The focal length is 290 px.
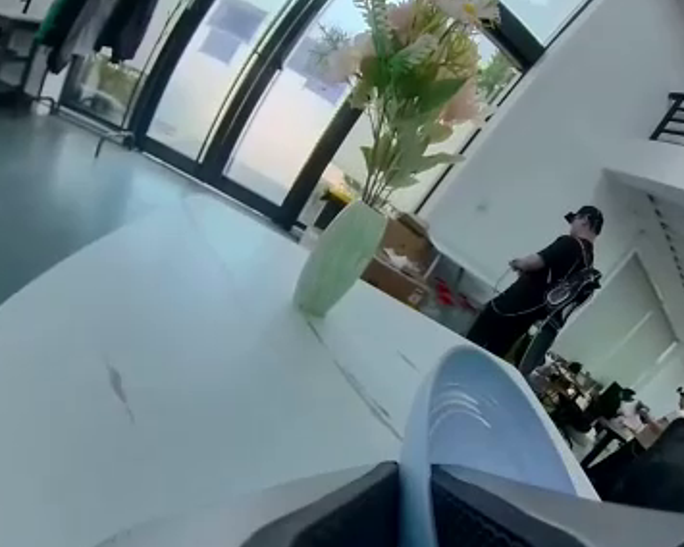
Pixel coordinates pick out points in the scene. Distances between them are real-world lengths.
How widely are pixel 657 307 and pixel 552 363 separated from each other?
2.101 meters

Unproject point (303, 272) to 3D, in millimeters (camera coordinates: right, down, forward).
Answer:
(-39, -1, 301)

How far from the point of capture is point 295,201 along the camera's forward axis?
2505mm

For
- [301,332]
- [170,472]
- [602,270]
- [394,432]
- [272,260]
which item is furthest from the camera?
[602,270]

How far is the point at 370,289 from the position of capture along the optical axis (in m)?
0.459

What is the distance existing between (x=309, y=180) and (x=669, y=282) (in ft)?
15.178

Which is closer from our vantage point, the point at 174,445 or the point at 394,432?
the point at 174,445

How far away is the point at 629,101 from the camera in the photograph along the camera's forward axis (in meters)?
1.741

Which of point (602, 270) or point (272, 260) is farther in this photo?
point (602, 270)

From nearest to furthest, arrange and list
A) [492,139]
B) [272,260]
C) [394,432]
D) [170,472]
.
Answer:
1. [170,472]
2. [394,432]
3. [272,260]
4. [492,139]

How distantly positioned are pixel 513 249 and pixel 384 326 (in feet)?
8.317

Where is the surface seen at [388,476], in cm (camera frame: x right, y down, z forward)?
(1.3, 6.9, 8.3)

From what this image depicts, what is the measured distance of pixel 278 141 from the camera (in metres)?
2.343

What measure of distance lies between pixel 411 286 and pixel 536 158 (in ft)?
5.314

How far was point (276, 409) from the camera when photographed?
18.7 cm

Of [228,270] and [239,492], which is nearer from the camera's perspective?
[239,492]

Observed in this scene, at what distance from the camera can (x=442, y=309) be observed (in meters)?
1.868

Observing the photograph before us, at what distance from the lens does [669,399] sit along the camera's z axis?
2625 mm

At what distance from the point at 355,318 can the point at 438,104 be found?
0.817ft

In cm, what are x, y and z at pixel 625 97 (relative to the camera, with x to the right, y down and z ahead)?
(243.7, -179.2, 173.6)

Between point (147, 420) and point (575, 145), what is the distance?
3063 mm

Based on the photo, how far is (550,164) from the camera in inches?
81.89

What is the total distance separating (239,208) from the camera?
2.452 metres
